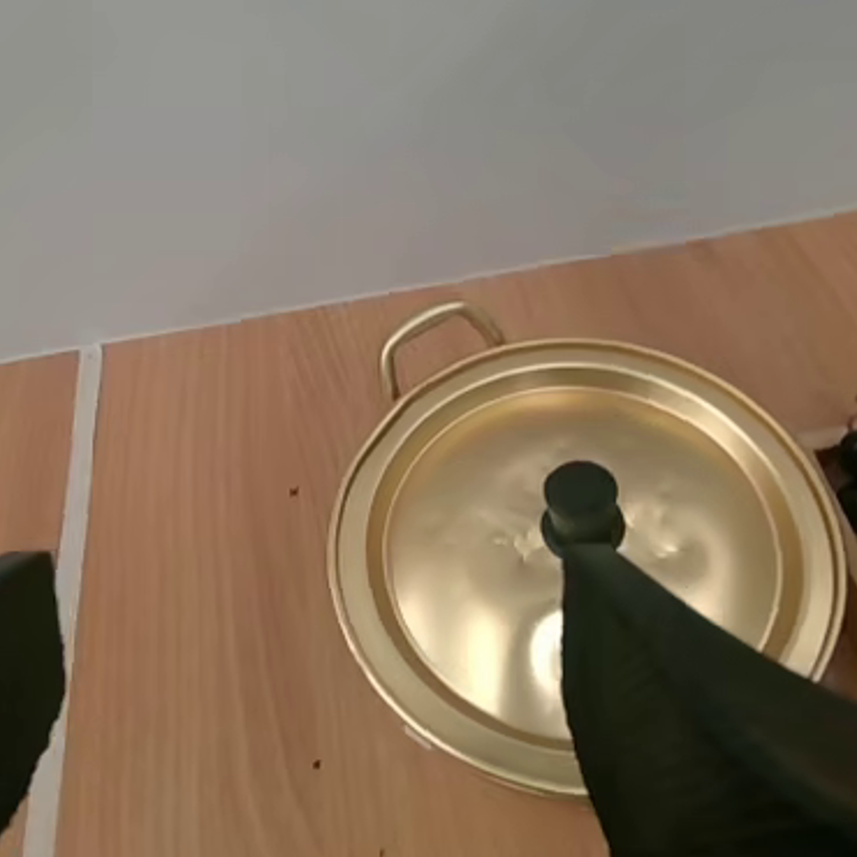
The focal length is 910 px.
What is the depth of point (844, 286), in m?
0.460
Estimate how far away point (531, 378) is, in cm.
35.5
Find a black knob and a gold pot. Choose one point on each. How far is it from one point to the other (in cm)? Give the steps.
Black knob: pixel (582, 494), depth ~ 28.8 cm
Gold pot: pixel (443, 573), depth ~ 30.8 cm
Difference in the image plane ~ 5.3 cm
Depth difference = 30.8 - 28.8 = 2.0 cm
Straight-line distance = sqrt(difference in the image plane**2 + depth difference**2) = sqrt(5.3**2 + 2.0**2) = 5.7 cm
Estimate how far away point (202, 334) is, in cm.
49.3
